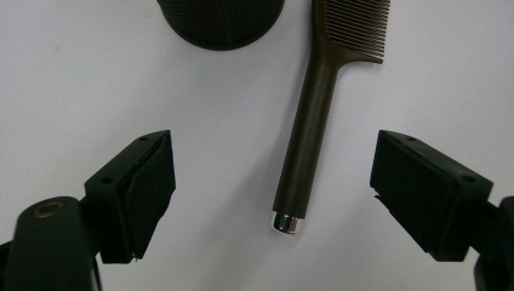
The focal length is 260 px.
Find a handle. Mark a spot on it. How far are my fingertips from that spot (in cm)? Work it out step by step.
Where the fingertips would meet: pixel (280, 150), depth ≈ 11.2 cm
Handle: pixel (298, 170), depth ≈ 14.5 cm
Ahead = object depth - fingertip depth = 14.5 - 11.2 = 3.3 cm
Right of the fingertips ≈ 1.3 cm
Down from the fingertips ≈ 1.2 cm
Straight-line distance = sqrt(ahead^2 + right^2 + down^2) = sqrt(3.3^2 + 1.3^2 + 1.2^2) = 3.7 cm
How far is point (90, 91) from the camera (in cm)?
17.0
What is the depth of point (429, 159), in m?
0.076
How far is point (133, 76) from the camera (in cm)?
17.1
